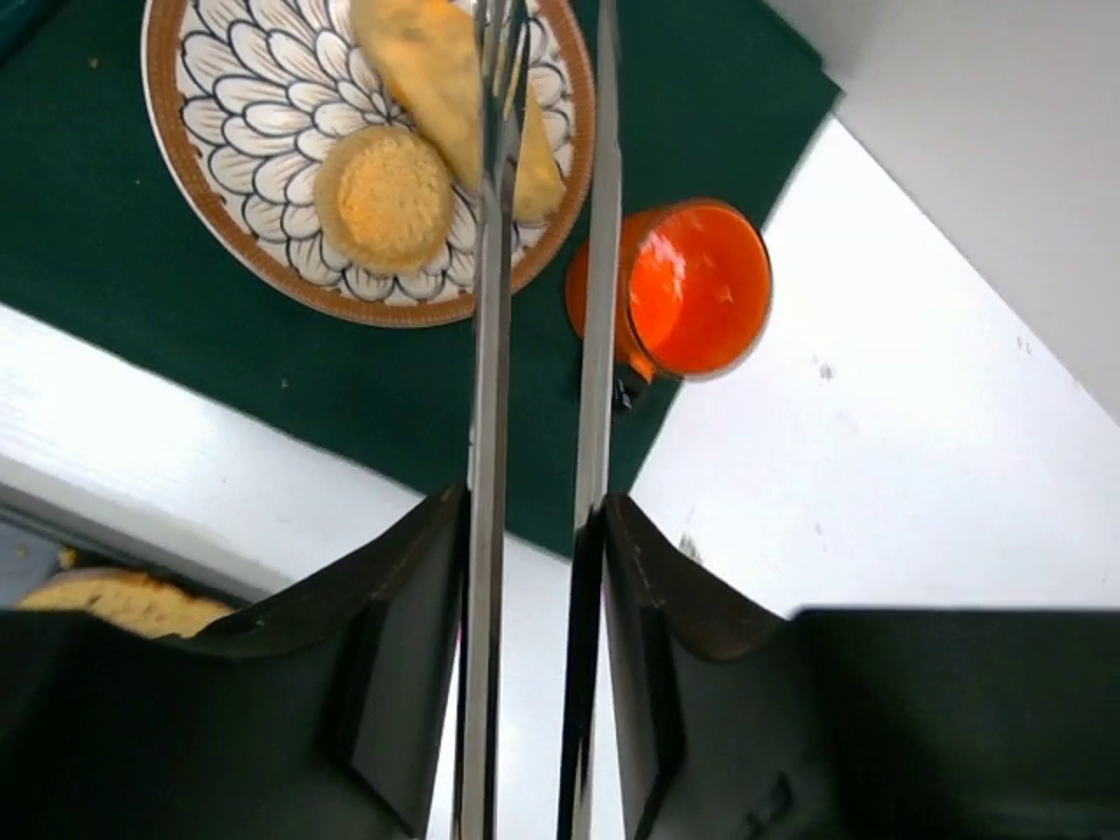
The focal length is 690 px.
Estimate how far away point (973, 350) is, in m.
0.56
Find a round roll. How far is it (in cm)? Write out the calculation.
Location: (387, 195)
Endpoints: (385, 126), (385, 277)
Size in pixels = 277 - 126 = 151 px
Physical size ~ 6.7 cm
Depth = focal length * physical size / size in pixels = 690 * 6.7 / 151 = 30.6 cm
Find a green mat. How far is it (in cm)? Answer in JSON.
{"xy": [104, 298], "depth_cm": 31.3}
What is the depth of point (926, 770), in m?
0.03
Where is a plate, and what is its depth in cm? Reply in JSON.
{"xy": [193, 184], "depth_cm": 29.0}
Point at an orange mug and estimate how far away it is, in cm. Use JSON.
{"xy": [692, 291], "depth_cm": 41.3}
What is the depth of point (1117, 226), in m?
0.42
